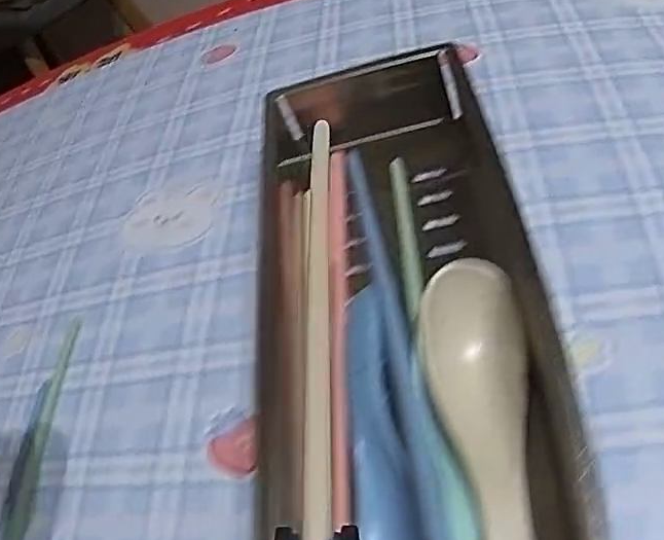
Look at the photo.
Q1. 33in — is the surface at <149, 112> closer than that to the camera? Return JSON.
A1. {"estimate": true}

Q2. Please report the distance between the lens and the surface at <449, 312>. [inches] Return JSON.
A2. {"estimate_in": 8.3}

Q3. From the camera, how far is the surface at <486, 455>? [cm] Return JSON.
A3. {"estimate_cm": 18.3}

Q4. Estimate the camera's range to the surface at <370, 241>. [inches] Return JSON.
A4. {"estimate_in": 10.4}

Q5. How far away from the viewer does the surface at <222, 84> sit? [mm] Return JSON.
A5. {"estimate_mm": 420}

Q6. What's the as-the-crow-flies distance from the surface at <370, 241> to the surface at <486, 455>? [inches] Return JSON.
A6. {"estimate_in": 4.3}

